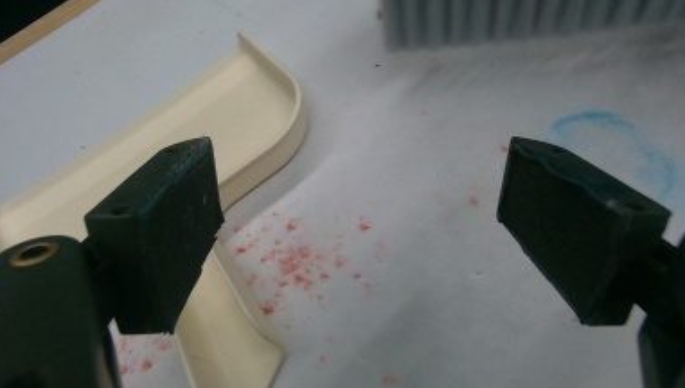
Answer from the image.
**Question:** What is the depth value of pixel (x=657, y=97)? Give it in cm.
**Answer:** 16.2 cm

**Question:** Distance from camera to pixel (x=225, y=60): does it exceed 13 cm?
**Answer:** yes

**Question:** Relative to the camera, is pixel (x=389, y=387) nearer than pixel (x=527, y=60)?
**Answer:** yes

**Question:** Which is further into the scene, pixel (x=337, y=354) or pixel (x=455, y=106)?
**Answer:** pixel (x=455, y=106)

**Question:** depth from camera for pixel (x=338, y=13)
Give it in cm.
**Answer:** 24.5 cm

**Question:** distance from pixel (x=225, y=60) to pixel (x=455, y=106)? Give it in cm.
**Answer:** 14.5 cm

